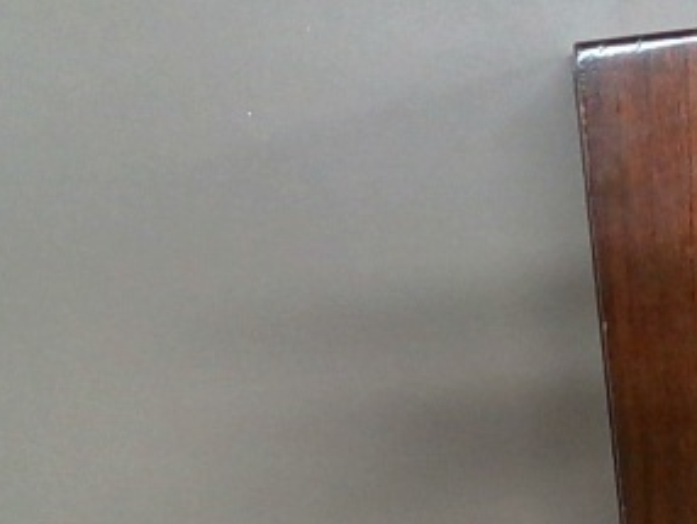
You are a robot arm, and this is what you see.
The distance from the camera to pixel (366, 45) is 576 mm.
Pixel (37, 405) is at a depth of 668 mm.
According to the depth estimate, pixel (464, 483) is 616 mm from the camera.
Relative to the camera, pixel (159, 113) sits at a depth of 611 mm.
